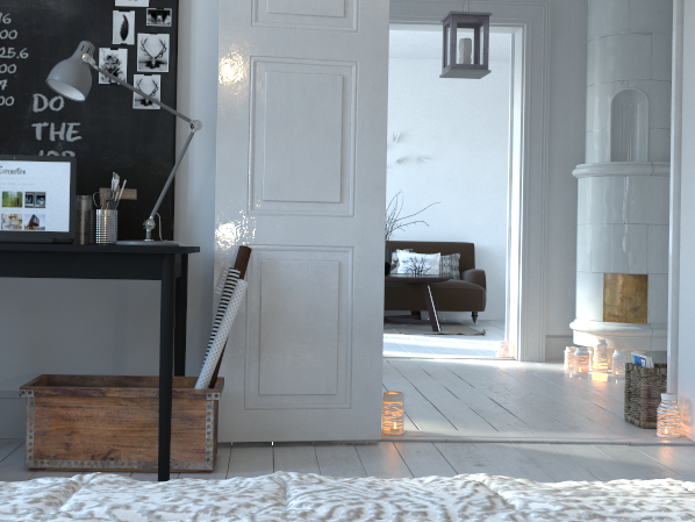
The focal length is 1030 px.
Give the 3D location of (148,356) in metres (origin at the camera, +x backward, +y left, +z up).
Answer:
(-4.03, 0.78, -0.37)

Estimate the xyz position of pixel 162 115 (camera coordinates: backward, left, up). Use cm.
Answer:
(-396, 72, 56)

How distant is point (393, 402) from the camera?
4191 mm

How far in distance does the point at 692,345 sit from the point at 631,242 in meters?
2.45

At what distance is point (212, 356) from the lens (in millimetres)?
3617

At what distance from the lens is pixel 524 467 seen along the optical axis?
370 centimetres

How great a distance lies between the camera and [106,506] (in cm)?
63

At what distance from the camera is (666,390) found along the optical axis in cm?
461

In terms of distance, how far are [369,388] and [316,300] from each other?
0.40 metres

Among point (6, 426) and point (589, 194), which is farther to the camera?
point (589, 194)

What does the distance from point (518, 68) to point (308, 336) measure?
3933 millimetres

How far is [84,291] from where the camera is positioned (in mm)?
4008

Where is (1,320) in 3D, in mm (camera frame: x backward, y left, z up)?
(-3985, 1353, -232)

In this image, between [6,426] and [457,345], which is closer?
[6,426]

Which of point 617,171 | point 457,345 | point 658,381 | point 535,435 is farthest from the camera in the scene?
point 457,345

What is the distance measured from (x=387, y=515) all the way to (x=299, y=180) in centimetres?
335

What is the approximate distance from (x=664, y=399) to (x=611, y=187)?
2.63m

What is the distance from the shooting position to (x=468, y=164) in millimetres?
11203

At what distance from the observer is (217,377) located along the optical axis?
3.76 m

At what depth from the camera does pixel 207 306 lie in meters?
4.05

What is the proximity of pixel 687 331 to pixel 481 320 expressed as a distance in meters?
6.83

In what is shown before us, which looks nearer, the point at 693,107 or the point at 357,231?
the point at 357,231

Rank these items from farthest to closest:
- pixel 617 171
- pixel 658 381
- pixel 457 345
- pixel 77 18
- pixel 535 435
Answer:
pixel 457 345 > pixel 617 171 > pixel 658 381 > pixel 535 435 > pixel 77 18
